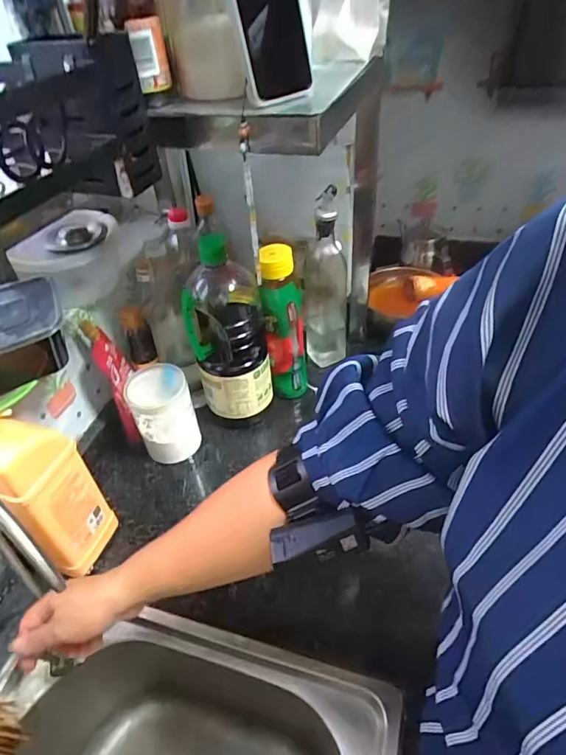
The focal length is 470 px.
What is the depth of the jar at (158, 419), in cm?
68.6
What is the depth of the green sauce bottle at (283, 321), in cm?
71.5
